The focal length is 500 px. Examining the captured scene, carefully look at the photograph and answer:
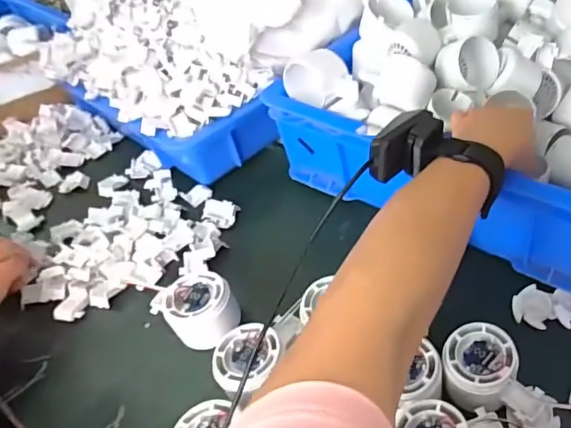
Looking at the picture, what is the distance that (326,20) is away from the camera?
2.066 ft

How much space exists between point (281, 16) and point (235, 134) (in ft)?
0.49

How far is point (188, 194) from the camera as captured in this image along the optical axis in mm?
650

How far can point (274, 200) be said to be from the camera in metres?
0.63

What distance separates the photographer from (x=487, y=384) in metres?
0.35

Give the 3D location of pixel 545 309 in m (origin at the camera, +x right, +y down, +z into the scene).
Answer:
(0.237, 0.088, 0.413)

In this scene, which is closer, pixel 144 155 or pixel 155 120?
pixel 155 120

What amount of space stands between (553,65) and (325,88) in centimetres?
27.2

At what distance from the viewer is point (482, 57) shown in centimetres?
52.4

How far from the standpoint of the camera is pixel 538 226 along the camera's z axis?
0.41 metres

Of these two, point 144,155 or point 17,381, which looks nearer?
point 17,381

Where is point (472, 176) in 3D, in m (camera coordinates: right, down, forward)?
(0.119, -0.024, 0.297)

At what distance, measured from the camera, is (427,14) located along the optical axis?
57.4cm

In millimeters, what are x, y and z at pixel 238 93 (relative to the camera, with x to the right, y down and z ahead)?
(-50, -147, 631)

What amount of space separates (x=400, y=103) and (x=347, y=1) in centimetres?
19.7

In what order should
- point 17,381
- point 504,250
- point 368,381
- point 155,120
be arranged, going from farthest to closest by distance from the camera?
point 155,120 → point 17,381 → point 504,250 → point 368,381

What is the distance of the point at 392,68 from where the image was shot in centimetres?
51.8

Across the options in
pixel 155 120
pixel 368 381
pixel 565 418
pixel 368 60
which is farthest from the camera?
pixel 155 120

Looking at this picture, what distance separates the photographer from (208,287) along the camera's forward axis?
0.49 metres

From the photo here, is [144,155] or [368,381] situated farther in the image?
[144,155]

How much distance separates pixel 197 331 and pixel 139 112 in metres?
0.30

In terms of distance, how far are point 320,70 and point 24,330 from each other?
0.39 meters

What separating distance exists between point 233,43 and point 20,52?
1.811 feet
